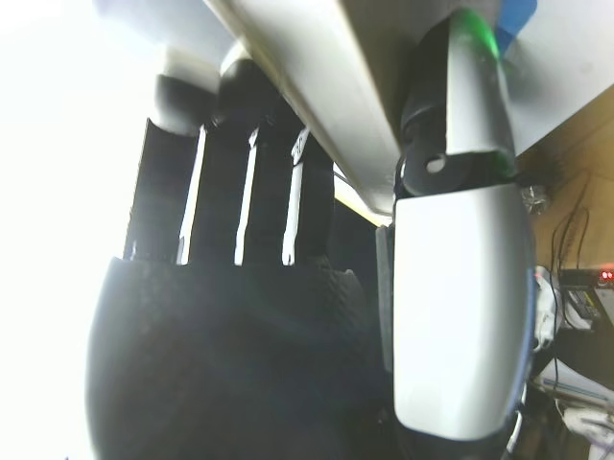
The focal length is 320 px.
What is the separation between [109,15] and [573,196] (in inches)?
40.72

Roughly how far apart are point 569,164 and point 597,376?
1.944ft

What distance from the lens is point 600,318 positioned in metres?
0.732

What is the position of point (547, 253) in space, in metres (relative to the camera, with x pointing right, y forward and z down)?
(0.595, 0.812, 0.003)

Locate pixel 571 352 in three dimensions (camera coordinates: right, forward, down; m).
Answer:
(0.701, 0.857, 0.275)

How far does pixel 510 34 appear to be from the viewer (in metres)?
0.415

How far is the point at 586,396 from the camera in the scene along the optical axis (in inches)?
34.77

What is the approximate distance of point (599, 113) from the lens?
2.761 ft

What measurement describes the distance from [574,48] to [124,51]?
521mm

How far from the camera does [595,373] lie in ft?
2.706

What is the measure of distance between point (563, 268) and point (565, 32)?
562 millimetres

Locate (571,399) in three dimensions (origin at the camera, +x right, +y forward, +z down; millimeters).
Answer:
(767, 934, 443)

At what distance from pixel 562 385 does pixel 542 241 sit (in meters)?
0.447

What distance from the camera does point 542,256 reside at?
32.45 inches

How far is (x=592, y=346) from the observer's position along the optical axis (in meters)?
0.808

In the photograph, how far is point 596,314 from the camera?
73.1 centimetres

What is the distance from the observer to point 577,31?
1.215 feet
